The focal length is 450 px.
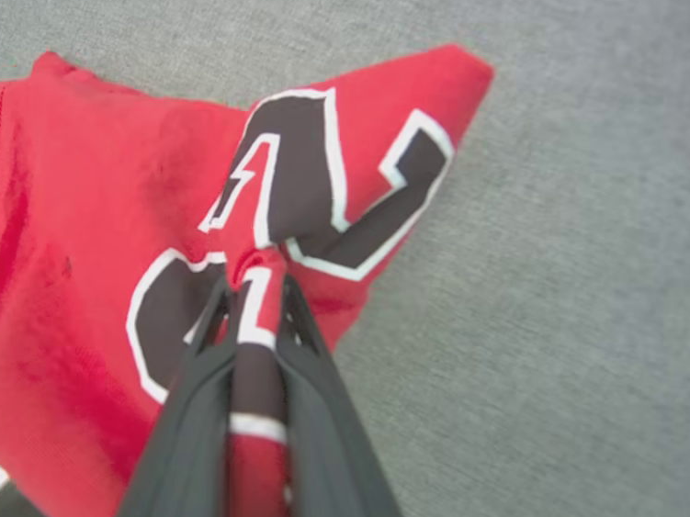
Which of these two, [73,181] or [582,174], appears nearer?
[73,181]

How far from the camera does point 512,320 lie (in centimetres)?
18.8

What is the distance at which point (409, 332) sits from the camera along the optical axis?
18.8 cm

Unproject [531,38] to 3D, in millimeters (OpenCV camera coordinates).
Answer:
(74, -89, 199)

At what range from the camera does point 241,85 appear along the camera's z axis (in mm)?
199

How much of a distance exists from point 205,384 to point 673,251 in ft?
0.61

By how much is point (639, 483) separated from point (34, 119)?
27.9cm

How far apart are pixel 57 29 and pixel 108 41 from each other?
0.107 feet

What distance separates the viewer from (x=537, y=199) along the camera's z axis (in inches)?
7.53

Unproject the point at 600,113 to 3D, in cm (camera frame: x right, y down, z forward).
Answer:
(9.7, -5.6, 19.5)

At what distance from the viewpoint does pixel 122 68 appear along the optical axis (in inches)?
7.98

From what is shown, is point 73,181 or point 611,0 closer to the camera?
point 73,181

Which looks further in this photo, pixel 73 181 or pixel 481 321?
pixel 481 321

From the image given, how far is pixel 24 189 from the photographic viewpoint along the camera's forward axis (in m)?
0.17

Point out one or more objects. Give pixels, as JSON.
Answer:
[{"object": "garment", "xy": [69, 237]}]

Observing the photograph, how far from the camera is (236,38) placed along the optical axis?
0.662 ft

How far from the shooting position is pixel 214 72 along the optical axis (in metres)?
0.20

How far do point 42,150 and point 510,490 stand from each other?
0.23m
